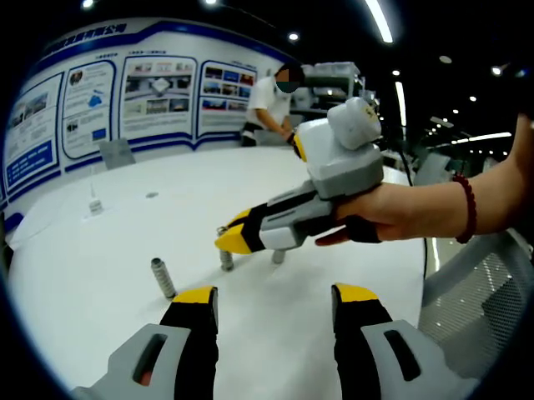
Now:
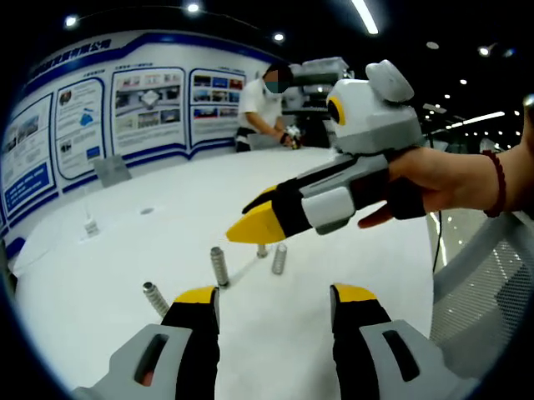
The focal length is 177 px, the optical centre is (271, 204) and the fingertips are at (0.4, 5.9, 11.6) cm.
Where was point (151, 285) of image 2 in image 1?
[159, 261]
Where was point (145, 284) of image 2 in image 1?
[153, 260]
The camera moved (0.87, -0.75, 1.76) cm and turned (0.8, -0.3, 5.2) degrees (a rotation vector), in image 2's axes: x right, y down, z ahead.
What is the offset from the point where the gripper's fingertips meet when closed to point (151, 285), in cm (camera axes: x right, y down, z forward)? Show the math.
Match in image 1: (159, 261)
Lens distortion: too large to triangulate
Estimated depth ~ 12.6 cm
Right of the camera ~ -11.4 cm
Down from the camera ~ 7.7 cm
From the fingertips = (right, down, depth) - fingertips = (-11.4, 7.7, 12.6) - (0.4, 5.9, 11.6) = (-11.8, 1.8, 1.0) cm
Is that point where the fingertips would close? no
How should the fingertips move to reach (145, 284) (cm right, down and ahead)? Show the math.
Match in image 1: (153, 260)
Lens distortion: too large to triangulate
Estimated depth ~ 12.4 cm
Right of the camera ~ -12.0 cm
Down from the camera ~ 7.7 cm
From the fingertips = (right, down, depth) - fingertips = (-12.0, 7.7, 12.4) - (0.4, 5.9, 11.6) = (-12.4, 1.8, 0.8) cm
Is that point where the fingertips would close? no
